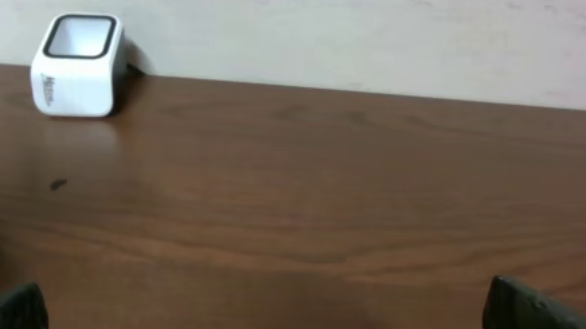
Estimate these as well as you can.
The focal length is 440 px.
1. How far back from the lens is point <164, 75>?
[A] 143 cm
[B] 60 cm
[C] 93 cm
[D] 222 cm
B
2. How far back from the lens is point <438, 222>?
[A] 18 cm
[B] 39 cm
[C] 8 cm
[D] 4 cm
B
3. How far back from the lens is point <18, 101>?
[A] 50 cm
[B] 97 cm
A
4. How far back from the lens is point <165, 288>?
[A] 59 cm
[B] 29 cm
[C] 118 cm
B
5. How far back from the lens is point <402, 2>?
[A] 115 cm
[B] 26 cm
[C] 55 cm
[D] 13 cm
C
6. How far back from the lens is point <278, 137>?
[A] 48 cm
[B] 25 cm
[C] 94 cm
A
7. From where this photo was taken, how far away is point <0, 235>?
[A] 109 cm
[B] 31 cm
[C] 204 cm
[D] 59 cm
B
